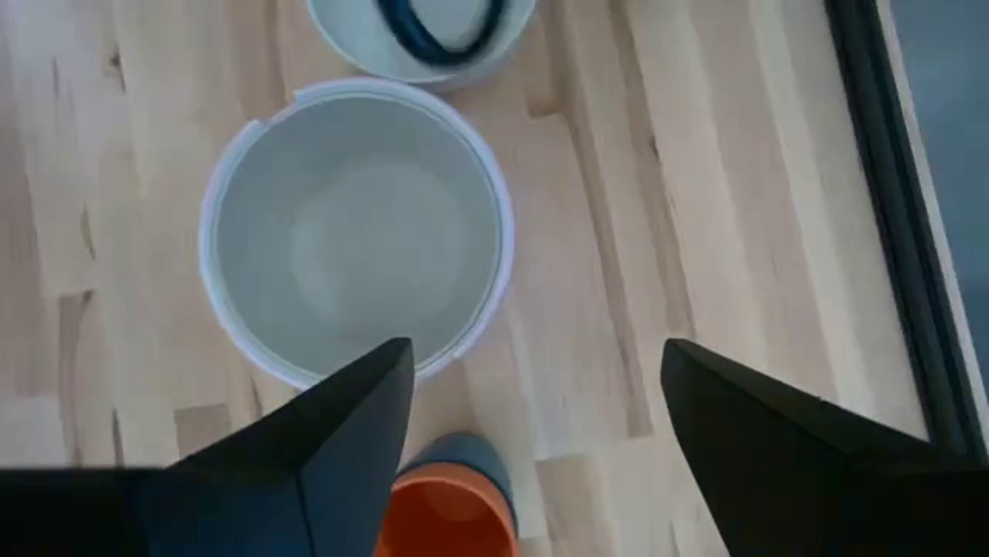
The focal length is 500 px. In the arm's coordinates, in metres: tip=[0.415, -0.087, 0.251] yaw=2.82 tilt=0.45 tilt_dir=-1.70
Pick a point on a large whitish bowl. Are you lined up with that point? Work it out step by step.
Large whitish bowl: at (359, 232)
Where the gripper would land: (541, 335)
Error right in the image ≈ -0.135 m
Error up in the image ≈ 0.077 m
Image right, in the arm's axes = (cos(yaw), sin(yaw)) = (cos(2.82), sin(2.82)) = (-0.949, 0.316)
Image up, in the arm's axes = (-sin(yaw), cos(yaw)) = (-0.316, -0.949)
Move = error right × image right + error up × image up = -0.135 × (-0.949, 0.316) + 0.077 × (-0.316, -0.949) = (0.104, -0.116) m
Goal = tip + move = (0.415, -0.087) + (0.104, -0.116) = (0.519, -0.203) m
Distance to move = √(0.104² + (-0.116)²) = 0.156 m
Lined up (within 0.02 m)? 0.156 ≥ 0.02, so no
